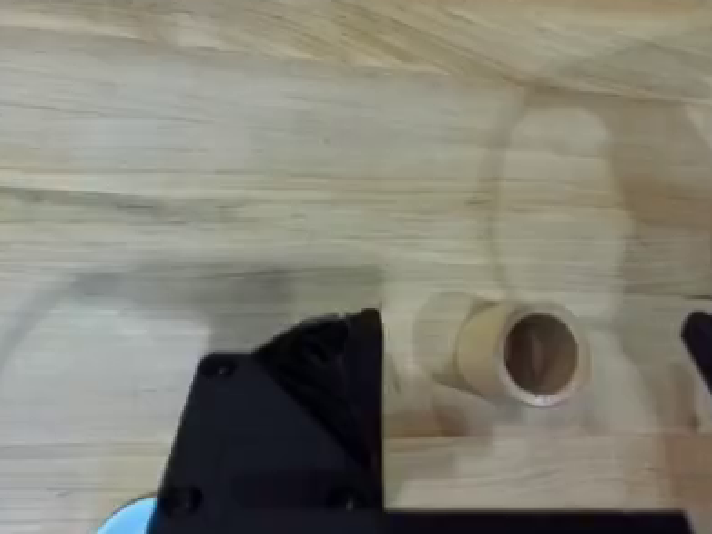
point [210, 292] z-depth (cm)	38.6
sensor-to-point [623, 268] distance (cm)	43.7
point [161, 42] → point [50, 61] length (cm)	6.2
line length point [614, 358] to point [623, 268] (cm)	6.0
